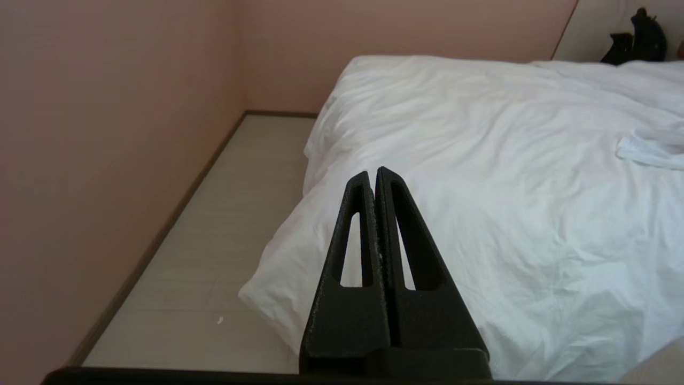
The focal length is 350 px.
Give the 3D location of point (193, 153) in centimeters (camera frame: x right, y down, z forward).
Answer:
(-78.5, -21.9, 177.7)

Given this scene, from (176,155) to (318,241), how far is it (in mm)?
1185

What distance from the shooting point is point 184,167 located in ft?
5.49

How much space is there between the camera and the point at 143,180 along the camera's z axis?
4.252 feet

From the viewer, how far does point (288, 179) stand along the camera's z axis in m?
2.01

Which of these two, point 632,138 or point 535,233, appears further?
point 632,138

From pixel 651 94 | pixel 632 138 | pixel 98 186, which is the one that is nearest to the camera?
pixel 632 138

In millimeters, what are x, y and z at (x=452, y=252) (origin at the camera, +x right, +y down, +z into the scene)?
(184, 95, 591)

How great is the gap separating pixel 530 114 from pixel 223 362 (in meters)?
1.21

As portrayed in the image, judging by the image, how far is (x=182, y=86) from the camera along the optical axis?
64.26 inches

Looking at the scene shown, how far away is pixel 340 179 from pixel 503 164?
14.70 inches

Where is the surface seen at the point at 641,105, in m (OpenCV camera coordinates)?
(1.151, -0.353, 1.332)

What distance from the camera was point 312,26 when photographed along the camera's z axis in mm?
2658

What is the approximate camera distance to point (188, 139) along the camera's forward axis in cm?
171.2

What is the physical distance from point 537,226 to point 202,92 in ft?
6.00

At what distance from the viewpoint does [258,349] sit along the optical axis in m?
1.02

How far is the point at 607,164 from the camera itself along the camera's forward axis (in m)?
0.80

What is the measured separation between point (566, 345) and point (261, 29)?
2.78 metres

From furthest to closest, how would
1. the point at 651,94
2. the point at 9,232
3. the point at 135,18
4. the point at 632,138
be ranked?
the point at 651,94, the point at 135,18, the point at 632,138, the point at 9,232

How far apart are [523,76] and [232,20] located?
1950 mm

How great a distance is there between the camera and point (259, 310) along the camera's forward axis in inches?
29.45

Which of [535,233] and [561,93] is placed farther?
[561,93]

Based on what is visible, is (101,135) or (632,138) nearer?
(632,138)
